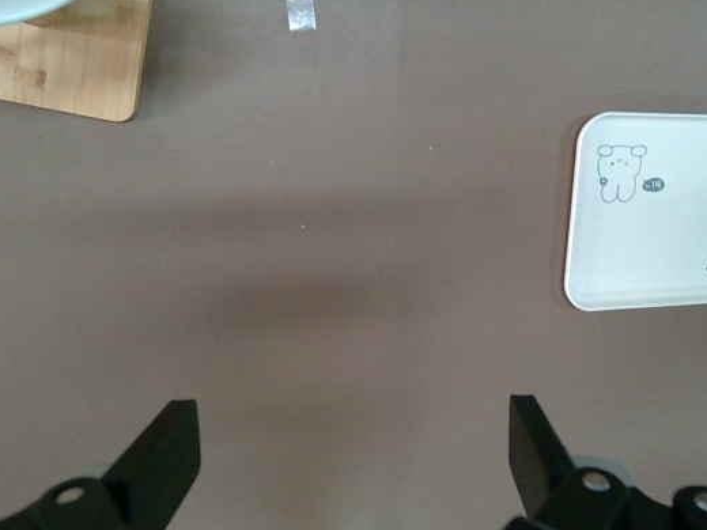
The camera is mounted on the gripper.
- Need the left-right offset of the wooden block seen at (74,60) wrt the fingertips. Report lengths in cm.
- left by 25.4 cm
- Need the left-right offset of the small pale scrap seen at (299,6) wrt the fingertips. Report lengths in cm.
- left by 7.1 cm
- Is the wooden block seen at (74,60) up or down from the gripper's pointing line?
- up
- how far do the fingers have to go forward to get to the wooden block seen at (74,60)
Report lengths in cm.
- ~28.6 cm
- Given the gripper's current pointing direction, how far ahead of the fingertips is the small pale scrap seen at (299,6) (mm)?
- ~326 mm
